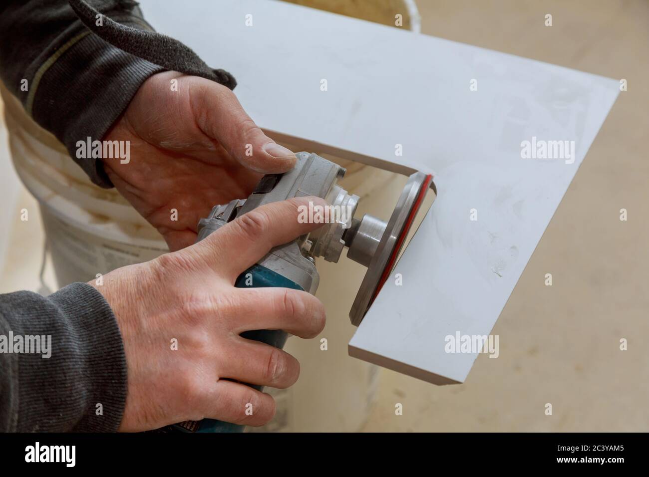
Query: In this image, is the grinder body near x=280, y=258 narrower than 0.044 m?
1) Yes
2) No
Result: 2
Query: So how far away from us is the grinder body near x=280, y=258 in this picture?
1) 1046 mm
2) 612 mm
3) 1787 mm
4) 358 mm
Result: 2
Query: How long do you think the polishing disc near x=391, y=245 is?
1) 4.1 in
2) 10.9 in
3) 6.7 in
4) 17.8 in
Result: 1
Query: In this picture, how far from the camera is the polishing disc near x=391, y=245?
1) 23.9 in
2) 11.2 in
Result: 1
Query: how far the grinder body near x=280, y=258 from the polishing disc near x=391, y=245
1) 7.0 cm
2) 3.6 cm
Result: 1
